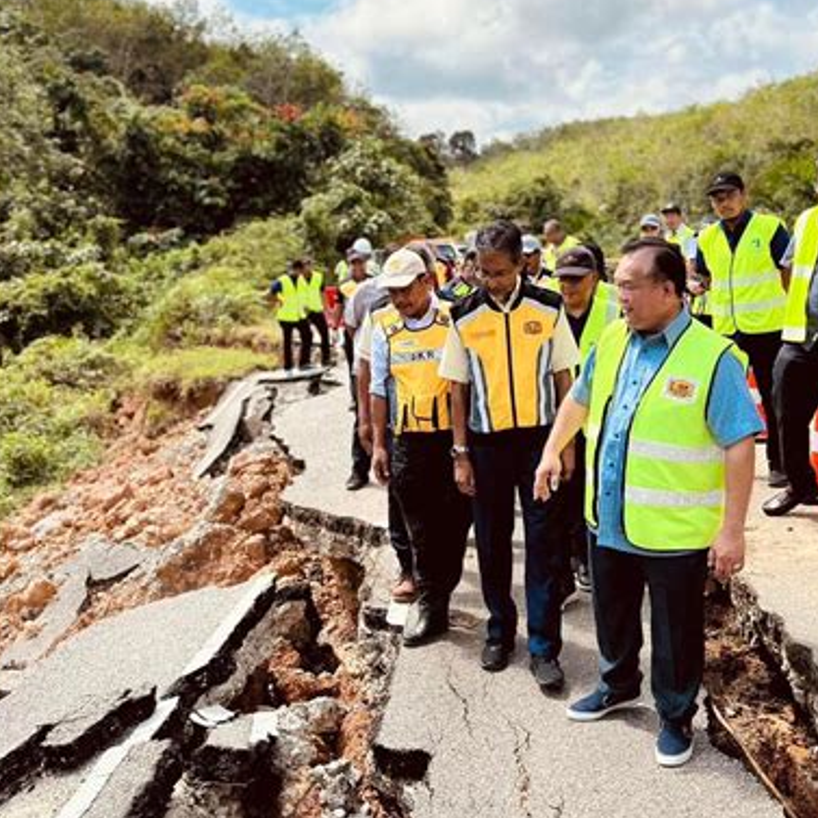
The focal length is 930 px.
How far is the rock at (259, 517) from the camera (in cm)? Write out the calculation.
Edge pixels: (236, 522), (281, 517)
Physical span ≈ 32.3 cm
Span in pixels = √((281 − 236)² + (522 − 517)²) = 45 px
Depth = focal length × physical span ÷ span in pixels = 930 × 32.3 ÷ 45 = 667.5 cm
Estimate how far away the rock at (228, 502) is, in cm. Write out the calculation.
Edge pixels: (238, 488), (218, 523)
Physical span ≈ 30.6 cm
Span in pixels = √((238 − 218)² + (523 − 488)²) = 40 px
Depth = focal length × physical span ÷ span in pixels = 930 × 30.6 ÷ 40 = 711.5 cm
